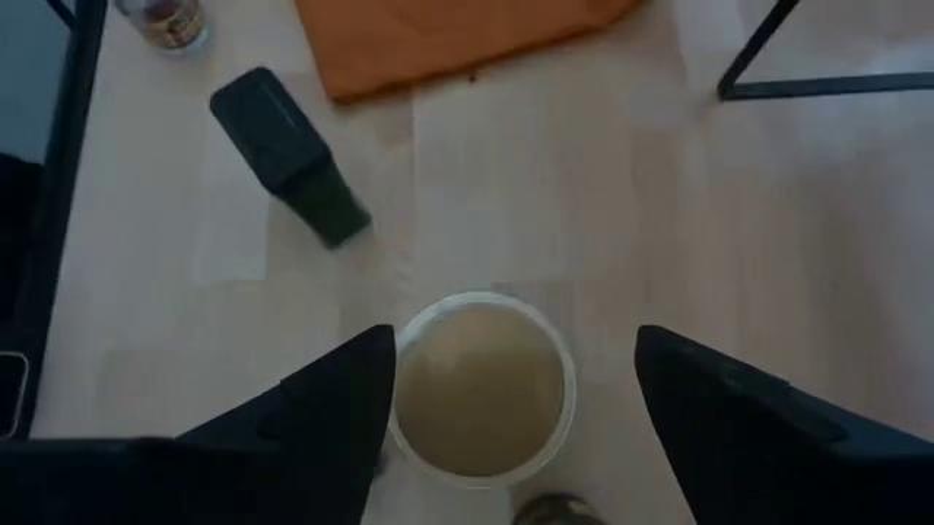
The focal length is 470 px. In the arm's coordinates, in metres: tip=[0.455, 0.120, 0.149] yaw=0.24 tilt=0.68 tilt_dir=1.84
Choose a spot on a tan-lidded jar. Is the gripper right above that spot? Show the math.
Tan-lidded jar: at (485, 385)
Spot straight below the gripper: (508, 362)
Error right in the picture ≈ -0.007 m
Error up in the picture ≈ -0.007 m
Picture right, in the arm's axes = (cos(yaw), sin(yaw)) = (cos(0.24), sin(0.24)) = (0.971, 0.238)
Picture up, in the arm's axes = (-sin(yaw), cos(yaw)) = (-0.238, 0.971)
Move = error right × picture right + error up × picture up = -0.007 × (0.971, 0.238) + (-0.007) × (-0.238, 0.971) = (-0.005, -0.008) m
New position = tip + move = (0.455, 0.120) + (-0.005, -0.008) = (0.450, 0.112) m
Distance to move = √((-0.005)² + (-0.008)²) = 0.009 m
Lined up (within 0.02 m)? 0.009 < 0.02, so yes
